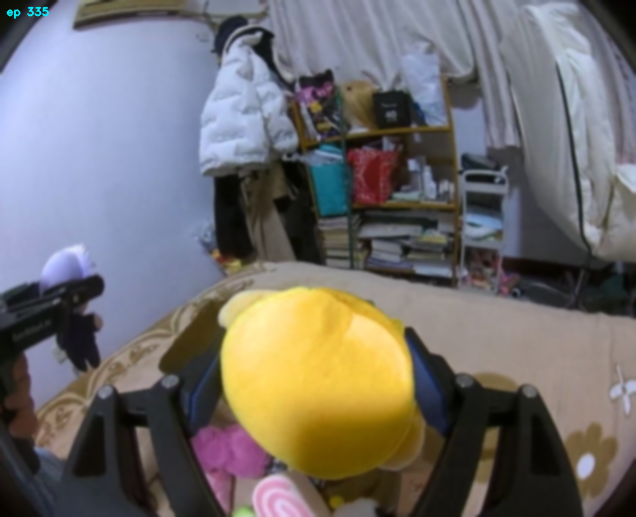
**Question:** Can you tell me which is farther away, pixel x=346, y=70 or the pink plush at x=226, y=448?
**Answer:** Pixel x=346, y=70.

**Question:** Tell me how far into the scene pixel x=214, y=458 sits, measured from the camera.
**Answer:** 0.183 m.

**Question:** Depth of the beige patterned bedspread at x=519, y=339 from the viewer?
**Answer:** 0.281 m.

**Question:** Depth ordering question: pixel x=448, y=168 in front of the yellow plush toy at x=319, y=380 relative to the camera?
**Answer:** No.

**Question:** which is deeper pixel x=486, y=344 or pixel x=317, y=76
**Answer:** Pixel x=317, y=76.

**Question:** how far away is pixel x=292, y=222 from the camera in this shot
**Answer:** 1.321 m.

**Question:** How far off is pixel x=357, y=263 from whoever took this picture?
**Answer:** 1.186 m.

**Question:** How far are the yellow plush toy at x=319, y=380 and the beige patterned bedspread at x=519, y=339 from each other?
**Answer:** 0.390 m.

